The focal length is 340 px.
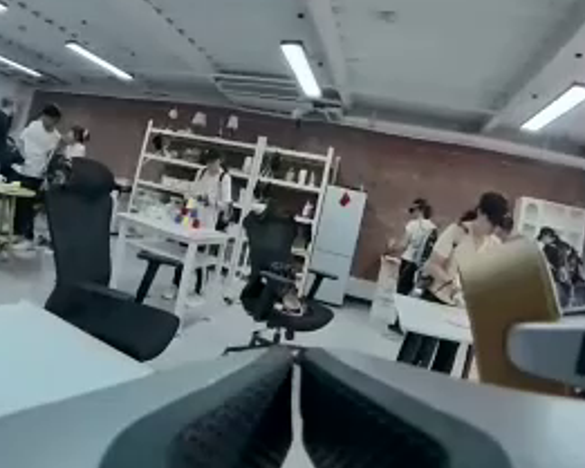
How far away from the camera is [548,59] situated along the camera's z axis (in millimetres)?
2172

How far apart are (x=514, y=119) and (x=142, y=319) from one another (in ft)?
15.352

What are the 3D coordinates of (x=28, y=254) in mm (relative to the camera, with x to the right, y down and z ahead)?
(-2815, 298, 3123)

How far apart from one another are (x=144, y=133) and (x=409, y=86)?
393.7 cm

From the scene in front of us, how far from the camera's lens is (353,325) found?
3817 mm

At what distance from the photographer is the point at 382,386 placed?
0.078m

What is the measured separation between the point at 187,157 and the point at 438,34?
3.741 metres

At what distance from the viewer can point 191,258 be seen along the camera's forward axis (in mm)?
2473

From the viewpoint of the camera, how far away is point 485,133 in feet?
13.677

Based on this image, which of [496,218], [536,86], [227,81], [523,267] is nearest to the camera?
[523,267]

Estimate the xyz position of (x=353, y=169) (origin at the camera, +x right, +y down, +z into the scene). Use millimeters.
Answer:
(839, -888, 4565)

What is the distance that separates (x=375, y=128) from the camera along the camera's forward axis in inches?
176.62

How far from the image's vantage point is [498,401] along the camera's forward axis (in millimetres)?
69

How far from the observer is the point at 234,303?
3561 millimetres

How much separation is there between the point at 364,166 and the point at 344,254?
1245 mm

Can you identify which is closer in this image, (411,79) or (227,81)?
(411,79)

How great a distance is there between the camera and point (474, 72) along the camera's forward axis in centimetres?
305.8

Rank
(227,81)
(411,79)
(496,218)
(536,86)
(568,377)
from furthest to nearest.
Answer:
(227,81)
(411,79)
(536,86)
(496,218)
(568,377)

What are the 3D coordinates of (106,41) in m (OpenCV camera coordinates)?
(-2.718, -2.708, 4.025)

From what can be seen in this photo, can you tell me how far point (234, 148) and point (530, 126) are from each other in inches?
151.14

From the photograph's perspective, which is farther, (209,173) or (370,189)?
(370,189)

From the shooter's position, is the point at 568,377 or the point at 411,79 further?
the point at 411,79

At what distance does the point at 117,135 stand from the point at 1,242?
2654mm
